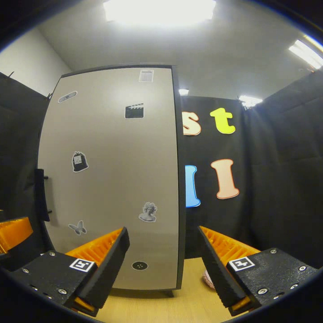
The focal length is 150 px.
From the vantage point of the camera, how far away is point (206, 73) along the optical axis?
3.076 feet

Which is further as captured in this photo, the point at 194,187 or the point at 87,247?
the point at 194,187

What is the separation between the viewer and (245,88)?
98.0 cm

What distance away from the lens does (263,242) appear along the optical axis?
0.643 metres

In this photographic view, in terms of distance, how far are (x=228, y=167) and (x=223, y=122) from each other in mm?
433

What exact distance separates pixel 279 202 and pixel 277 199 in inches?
1.31

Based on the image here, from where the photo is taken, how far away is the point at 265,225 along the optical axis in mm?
689

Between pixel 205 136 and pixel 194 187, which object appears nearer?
pixel 194 187

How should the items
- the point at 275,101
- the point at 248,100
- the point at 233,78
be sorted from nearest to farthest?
the point at 275,101 → the point at 233,78 → the point at 248,100

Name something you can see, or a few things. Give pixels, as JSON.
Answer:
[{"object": "handle", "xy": [41, 195]}, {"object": "small dark round disc", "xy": [139, 266]}, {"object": "light wood-grain bench", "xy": [147, 307]}]

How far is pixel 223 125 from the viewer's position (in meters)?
1.051

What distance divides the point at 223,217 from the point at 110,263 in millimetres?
927

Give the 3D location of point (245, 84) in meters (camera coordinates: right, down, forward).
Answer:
(0.737, -0.772, 0.939)

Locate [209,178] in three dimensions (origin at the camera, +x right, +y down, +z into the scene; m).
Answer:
(0.316, 0.130, 0.898)

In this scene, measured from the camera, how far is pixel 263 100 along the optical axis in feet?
2.823

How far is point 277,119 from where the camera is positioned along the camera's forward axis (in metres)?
0.732

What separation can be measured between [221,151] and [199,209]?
49.2cm

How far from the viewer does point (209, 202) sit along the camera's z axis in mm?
848
